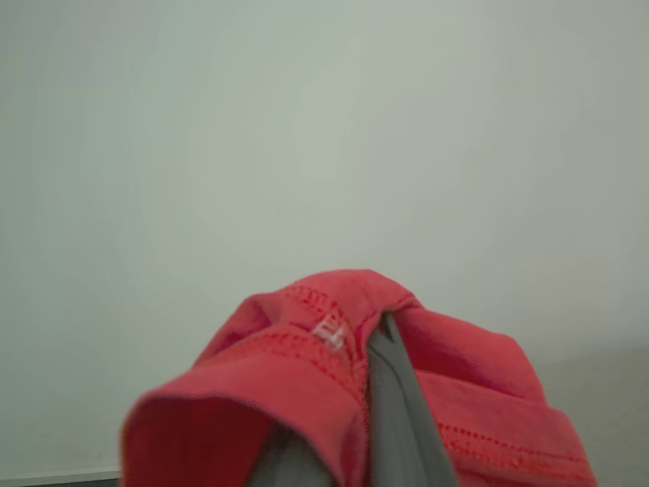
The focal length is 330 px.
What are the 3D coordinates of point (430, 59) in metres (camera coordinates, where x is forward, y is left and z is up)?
(0.626, -0.198, 0.345)

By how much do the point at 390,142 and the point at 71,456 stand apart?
96.0 cm

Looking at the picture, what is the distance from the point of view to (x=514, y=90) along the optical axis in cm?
63.3

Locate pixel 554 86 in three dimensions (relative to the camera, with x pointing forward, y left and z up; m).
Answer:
(0.630, -0.458, 0.315)

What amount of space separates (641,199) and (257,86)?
849mm

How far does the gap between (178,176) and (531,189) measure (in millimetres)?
703

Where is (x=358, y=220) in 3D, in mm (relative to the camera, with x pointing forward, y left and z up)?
(670, -67, 46)

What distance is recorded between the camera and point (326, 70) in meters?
0.629

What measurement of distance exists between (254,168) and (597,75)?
0.713 metres

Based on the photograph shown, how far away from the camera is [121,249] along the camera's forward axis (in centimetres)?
67.0

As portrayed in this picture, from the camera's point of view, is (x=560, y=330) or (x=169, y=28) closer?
(x=169, y=28)

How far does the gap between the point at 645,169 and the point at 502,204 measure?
34.6 centimetres

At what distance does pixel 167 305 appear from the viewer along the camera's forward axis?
68.7 cm

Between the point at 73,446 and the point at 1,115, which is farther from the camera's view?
the point at 73,446

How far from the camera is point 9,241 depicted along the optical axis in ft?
2.175

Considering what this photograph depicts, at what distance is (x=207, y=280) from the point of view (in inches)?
26.82

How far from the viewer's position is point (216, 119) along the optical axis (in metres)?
0.640

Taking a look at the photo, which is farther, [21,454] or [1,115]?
[21,454]

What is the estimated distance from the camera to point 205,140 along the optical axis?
2.116ft

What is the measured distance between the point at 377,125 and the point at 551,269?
0.495 m

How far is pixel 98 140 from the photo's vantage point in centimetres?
64.1
